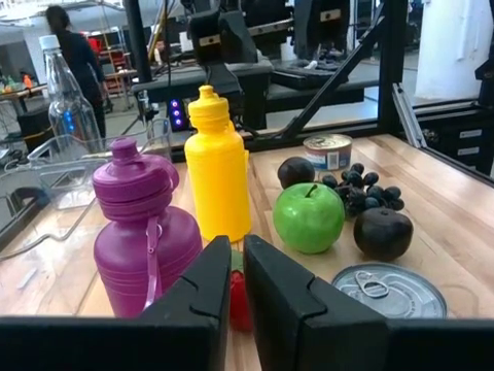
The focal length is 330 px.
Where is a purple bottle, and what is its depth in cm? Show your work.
Position in the image: (144, 242)
Edge pixels: (96, 238), (178, 208)
Size in the image = sqrt((178 - 96)^2 + (238 - 208)^2) = 87 px
Real size: about 5.6 cm
Depth = focal length * real size / size in the image = 330 * 5.6 / 87 = 21.2 cm
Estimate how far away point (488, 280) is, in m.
0.31
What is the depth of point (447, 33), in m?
3.44
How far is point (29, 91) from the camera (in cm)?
446.5
